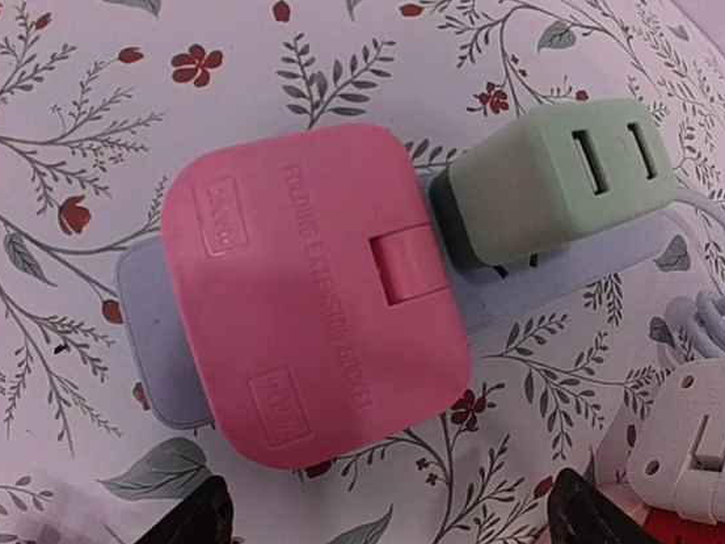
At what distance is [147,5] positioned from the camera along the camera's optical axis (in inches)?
4.90

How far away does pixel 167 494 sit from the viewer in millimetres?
110

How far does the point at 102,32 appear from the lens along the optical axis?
4.70 inches

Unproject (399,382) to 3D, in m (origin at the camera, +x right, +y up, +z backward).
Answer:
(0.007, -0.022, -0.088)

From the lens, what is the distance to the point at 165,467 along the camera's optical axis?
11.1 cm

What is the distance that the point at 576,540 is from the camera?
0.246 ft

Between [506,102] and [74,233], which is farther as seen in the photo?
[506,102]

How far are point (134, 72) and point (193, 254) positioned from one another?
0.279ft

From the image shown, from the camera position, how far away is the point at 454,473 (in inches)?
5.28

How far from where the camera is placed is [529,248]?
0.274 feet

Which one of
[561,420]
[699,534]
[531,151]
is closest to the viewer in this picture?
[531,151]

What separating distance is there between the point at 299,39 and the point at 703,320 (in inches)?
7.50

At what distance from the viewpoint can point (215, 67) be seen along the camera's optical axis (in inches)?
5.09

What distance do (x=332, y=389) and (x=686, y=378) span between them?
0.136 metres

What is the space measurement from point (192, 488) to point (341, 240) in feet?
0.280

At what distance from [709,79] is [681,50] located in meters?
0.034

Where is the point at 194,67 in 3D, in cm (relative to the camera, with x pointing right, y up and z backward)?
(-5.5, 6.6, -12.7)

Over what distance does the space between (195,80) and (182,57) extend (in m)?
0.011

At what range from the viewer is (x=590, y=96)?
174mm

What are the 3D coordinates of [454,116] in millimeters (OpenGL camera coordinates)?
(32, 56, -151)

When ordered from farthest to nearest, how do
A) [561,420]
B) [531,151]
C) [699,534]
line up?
[561,420] > [699,534] > [531,151]

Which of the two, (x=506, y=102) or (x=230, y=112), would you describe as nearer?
(x=230, y=112)

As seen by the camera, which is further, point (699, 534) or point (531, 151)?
point (699, 534)
